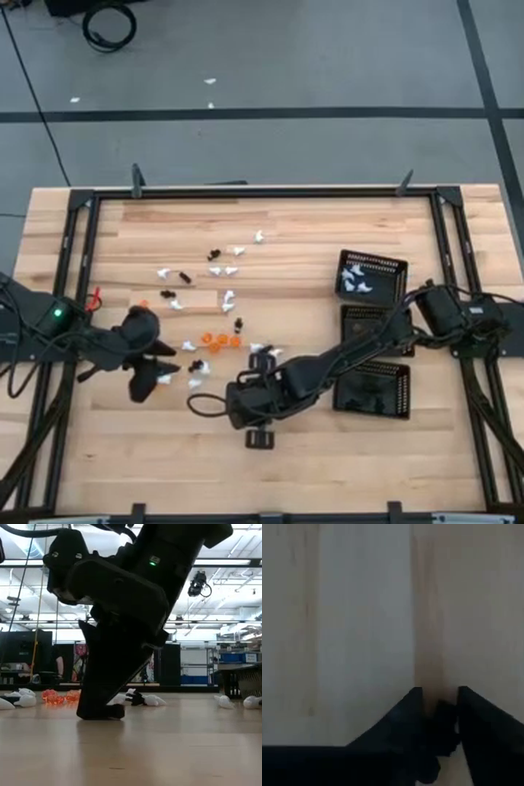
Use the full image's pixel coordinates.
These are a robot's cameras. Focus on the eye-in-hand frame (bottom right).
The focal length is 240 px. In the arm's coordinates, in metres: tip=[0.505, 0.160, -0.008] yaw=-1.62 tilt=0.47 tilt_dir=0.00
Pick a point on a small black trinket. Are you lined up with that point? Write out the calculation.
Small black trinket: pixel (443, 715)
Spot straight below the gripper: (439, 696)
Gap right in the picture ≈ 0.001 m
Gap up in the picture ≈ -0.007 m
Picture right, in the arm's axes = (cos(yaw), sin(yaw)) = (cos(-1.62), sin(-1.62)) = (-0.049, -0.999)
Picture up, in the arm's axes = (-sin(yaw), cos(yaw)) = (0.999, -0.049)
Move = gap right * picture right + gap up * picture up = 0.001 * (-0.049, -0.999) + (-0.007) * (0.999, -0.049) = (-0.007, -0.001) m
Target = tip + move = (0.505, 0.160) + (-0.007, -0.001) = (0.498, 0.159) m
Length of the move = sqrt((-0.007)^2 + (-0.001)^2) = 0.007 m
Lined up (within 0.02 m)? 0.007 < 0.02, so yes
